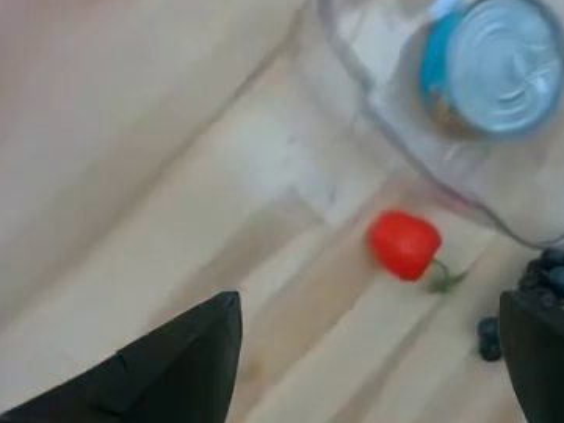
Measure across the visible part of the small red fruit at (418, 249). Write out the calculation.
True size ≈ 3.7 cm
Edges: (393, 274), (437, 231)
Size in pixels = √((437 − 393)² + (274 − 231)²) = 62 px
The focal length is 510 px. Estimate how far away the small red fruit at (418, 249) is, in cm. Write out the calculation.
Depth = focal length × true size ÷ size in pixels = 510 × 3.7 ÷ 62 = 30.4 cm
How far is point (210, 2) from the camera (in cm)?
28.1
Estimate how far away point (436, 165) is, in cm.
33.3
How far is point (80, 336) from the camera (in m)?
0.281
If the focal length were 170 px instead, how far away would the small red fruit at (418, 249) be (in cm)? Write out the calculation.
Depth = focal length × true size ÷ size in pixels = 170 × 3.7 ÷ 62 = 10.1 cm
